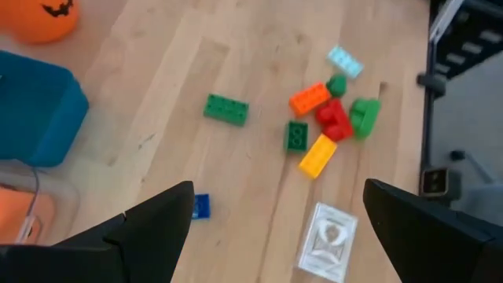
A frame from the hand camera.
What's the offset between my fingertips and the small blue brick at pixel x=201, y=206, per axis of my own frame?
Approximately 79 millimetres to the left, 135 millimetres down and 189 millimetres forward.
How far away from the fingertips is the green brick at pixel x=226, y=108?
That's about 287 millimetres.
